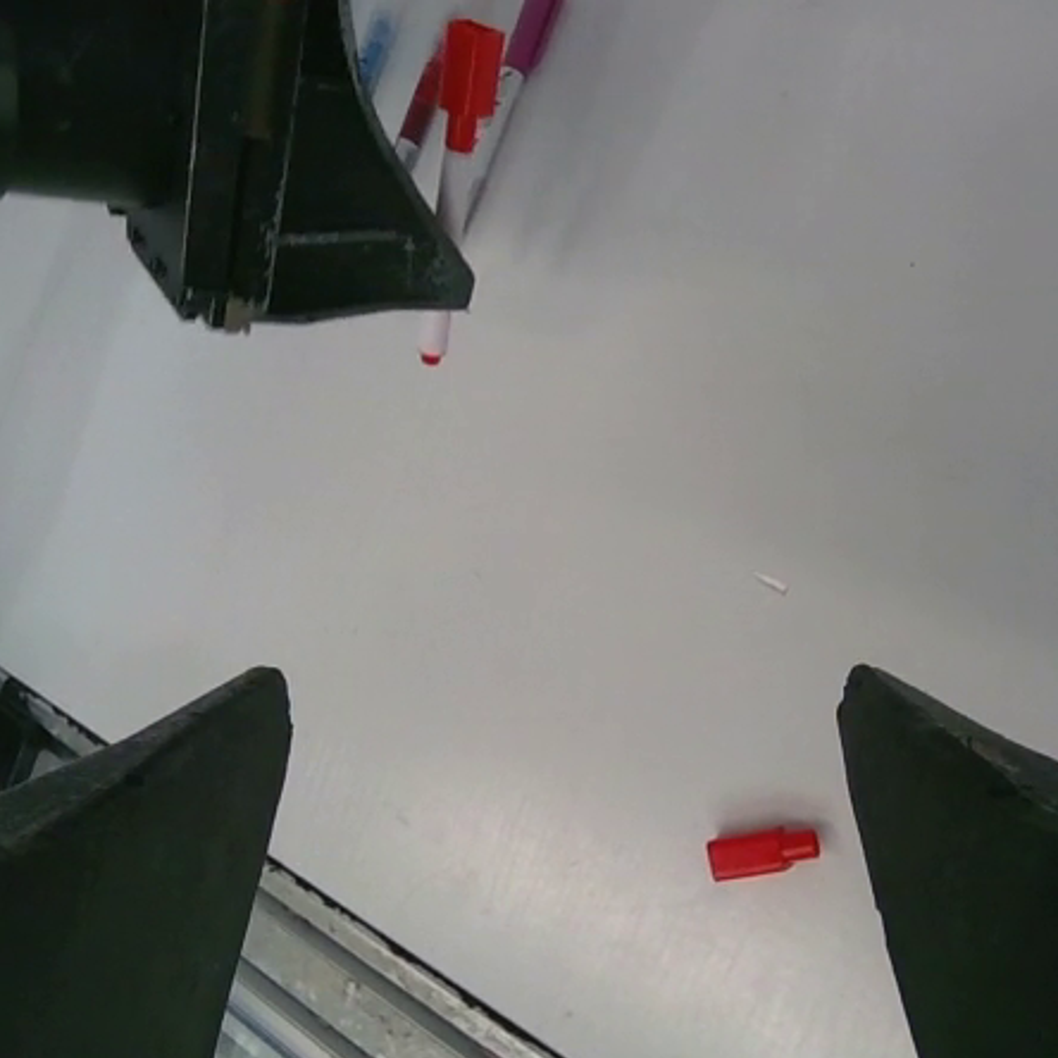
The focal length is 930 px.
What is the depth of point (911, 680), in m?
0.286
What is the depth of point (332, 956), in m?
0.363
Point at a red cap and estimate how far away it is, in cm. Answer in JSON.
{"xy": [749, 856], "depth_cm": 29.0}
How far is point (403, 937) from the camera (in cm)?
35.1
